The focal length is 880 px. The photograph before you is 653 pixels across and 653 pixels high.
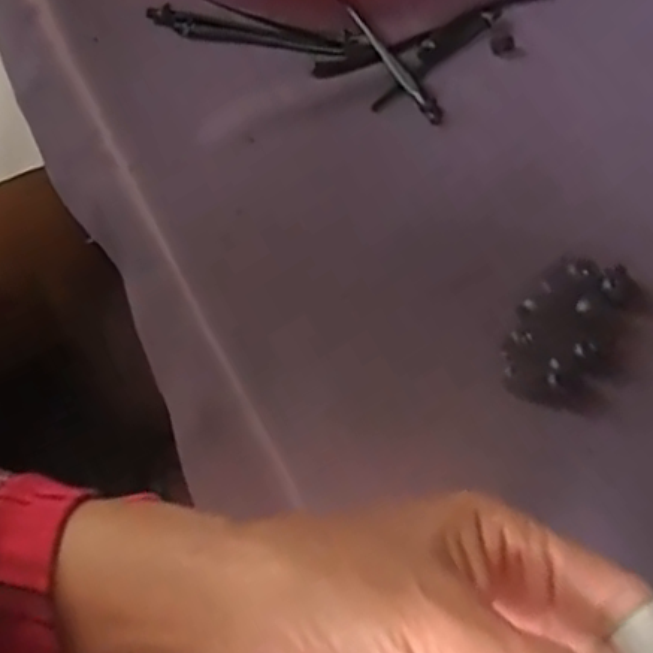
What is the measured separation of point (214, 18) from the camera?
49.6cm

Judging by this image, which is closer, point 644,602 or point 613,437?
point 644,602

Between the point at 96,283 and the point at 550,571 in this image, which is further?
the point at 96,283

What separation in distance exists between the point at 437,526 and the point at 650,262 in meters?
0.236

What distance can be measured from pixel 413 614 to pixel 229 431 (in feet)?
0.643

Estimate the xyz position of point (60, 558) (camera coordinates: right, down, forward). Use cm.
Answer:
(-8.2, 7.1, 26.7)

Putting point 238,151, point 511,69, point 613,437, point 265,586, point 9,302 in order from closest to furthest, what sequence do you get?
point 265,586 < point 613,437 < point 238,151 < point 511,69 < point 9,302

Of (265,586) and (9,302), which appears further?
(9,302)

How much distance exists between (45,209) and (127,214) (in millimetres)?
322

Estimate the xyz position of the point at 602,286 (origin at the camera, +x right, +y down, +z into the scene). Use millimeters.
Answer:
(125, -19, 419)

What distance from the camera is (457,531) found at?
25.7 cm

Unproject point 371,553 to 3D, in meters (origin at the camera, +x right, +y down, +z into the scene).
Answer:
(0.011, 0.060, 0.240)

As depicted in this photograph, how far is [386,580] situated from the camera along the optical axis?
23.3 centimetres

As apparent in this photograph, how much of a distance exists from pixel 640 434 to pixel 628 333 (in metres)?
0.046

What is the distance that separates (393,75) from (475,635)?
338 millimetres

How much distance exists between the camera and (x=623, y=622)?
0.251 metres

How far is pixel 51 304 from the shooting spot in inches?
33.14

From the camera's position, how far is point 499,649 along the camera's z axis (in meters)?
0.228

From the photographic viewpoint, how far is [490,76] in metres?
0.499

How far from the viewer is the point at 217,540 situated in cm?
25.1

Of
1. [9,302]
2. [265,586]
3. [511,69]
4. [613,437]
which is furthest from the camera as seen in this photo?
[9,302]

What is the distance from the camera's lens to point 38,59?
50.9cm
